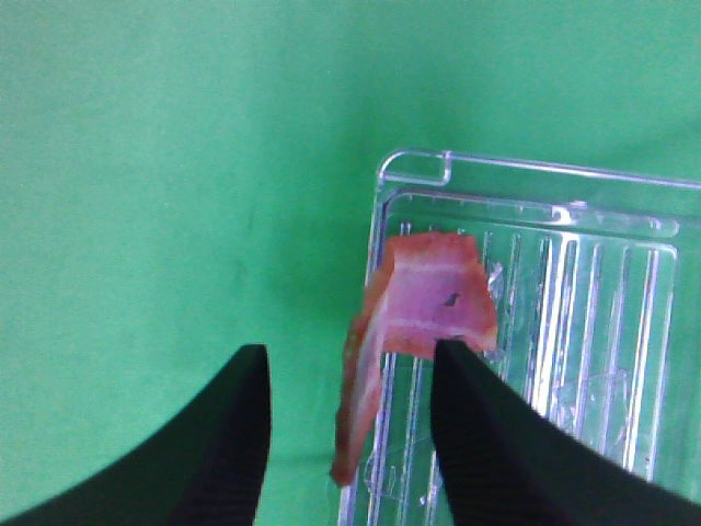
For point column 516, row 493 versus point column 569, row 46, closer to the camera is point column 516, row 493.
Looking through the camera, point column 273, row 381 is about 20.7 cm away.
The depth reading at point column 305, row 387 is 20.8 cm.
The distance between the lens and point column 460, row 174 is 20.8 cm.
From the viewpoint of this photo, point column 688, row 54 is 21.4 cm away.
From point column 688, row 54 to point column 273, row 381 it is 20.6 cm.
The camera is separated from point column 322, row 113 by 20.5 cm.
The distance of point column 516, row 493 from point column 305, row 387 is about 14.6 cm.
